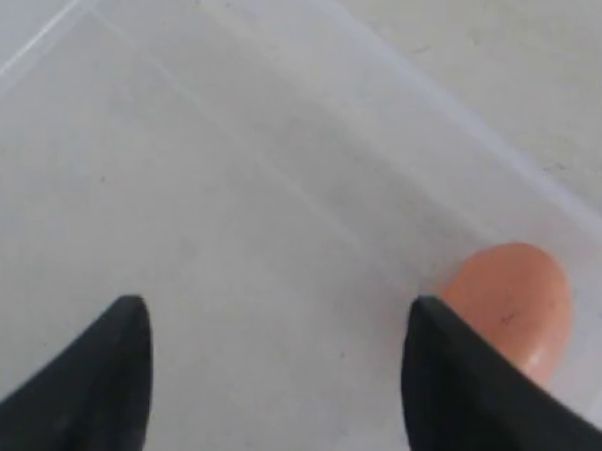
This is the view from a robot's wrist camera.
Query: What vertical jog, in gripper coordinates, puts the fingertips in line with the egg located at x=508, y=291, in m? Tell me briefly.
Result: You'd move 0.038 meters down.
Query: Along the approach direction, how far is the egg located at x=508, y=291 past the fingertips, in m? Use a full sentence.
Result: Depth-wise, along the approach, the egg located at x=508, y=291 lies in front of the fingers by 0.080 meters.
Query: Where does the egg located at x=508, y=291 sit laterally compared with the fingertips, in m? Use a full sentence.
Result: The lateral offset of the egg located at x=508, y=291 from the gripper fingertips is 0.070 meters right.
